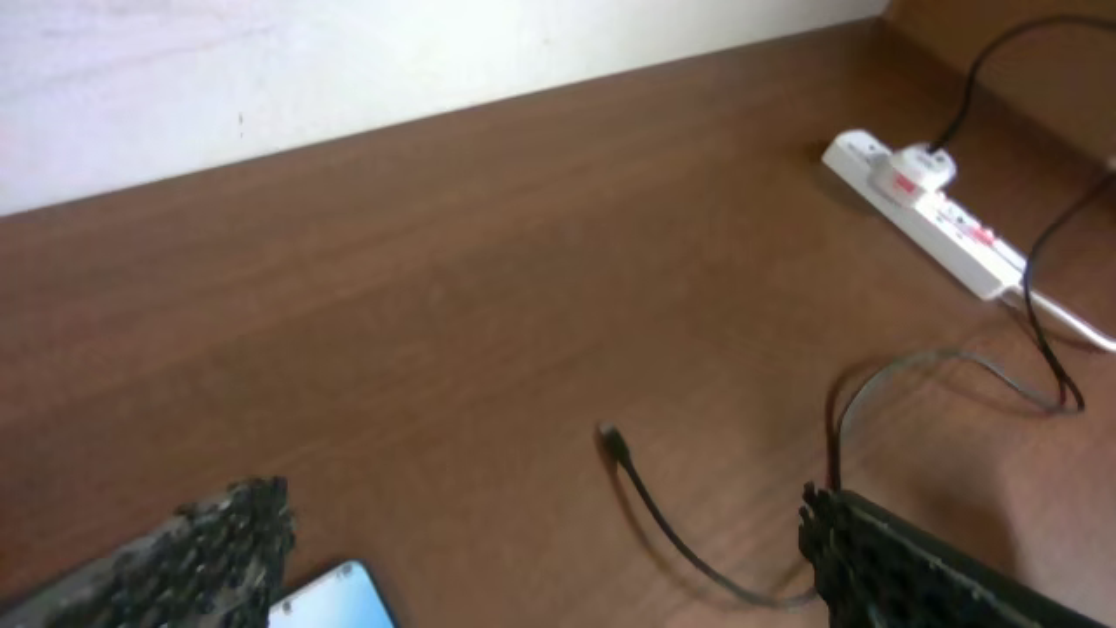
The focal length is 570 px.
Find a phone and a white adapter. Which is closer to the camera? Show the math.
Phone: at (323, 599), depth: about 26.2 cm
White adapter: at (900, 180), depth: about 51.2 cm
Comparison: 26.2 < 51.2
Answer: phone
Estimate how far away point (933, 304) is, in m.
0.490
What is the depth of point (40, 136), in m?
0.331
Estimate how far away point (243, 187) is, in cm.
40.6
